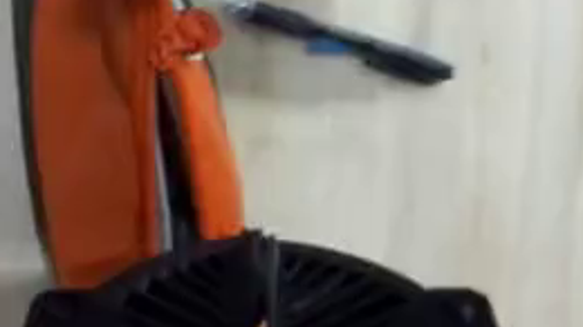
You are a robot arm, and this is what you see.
- Looking at this photo, what's the depth of the spot at pixel column 489, row 79 (centimetres)?
- 49.8 cm
- How long would a straight line from the spot at pixel column 353, row 90 to the spot at pixel column 12, row 319 be (centimetres)?
- 21.4 cm
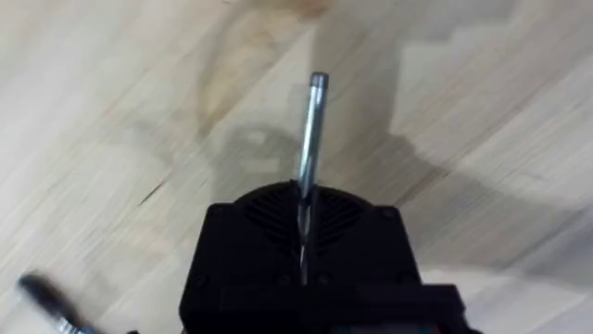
- Looking at this photo, what's the depth of the spot at pixel column 418, row 125 (centimetres)?
- 23.6 cm
- How long would a straight line from the spot at pixel column 418, row 125 to the spot at pixel column 93, row 207 be (centimetres)?
- 26.1 cm
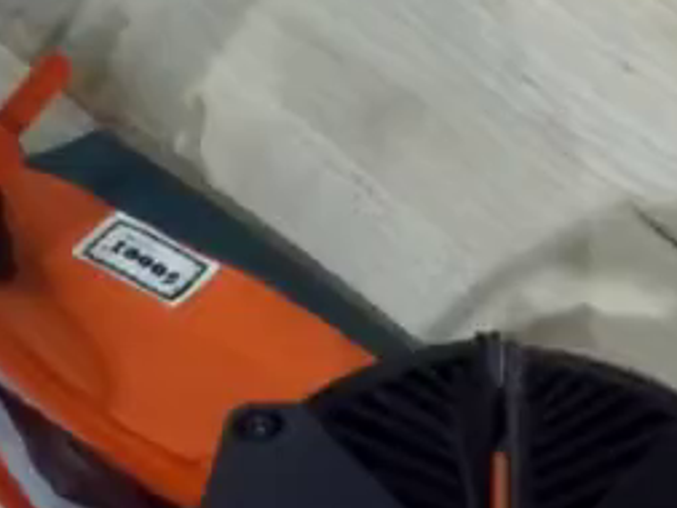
- Looking at this photo, what's the depth of the spot at pixel column 62, row 399 (centimetres)?
- 24.9 cm
- How long would a straight line from the spot at pixel column 62, row 399 to the spot at pixel column 472, row 303 be (centimetres)?
- 13.1 cm
